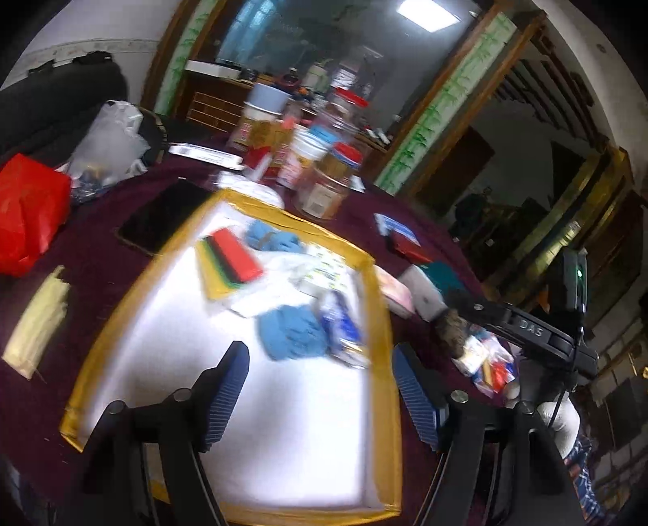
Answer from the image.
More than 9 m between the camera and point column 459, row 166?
nope
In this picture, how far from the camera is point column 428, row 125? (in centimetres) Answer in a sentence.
Point column 428, row 125 lies at roughly 123.6 cm from the camera.
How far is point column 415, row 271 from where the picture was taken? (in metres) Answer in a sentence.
From where the picture was taken, point column 415, row 271 is about 0.397 m away.
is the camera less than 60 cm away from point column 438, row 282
yep
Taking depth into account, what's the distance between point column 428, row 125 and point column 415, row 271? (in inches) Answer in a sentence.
Point column 428, row 125 and point column 415, row 271 sit about 50.4 in from each other.
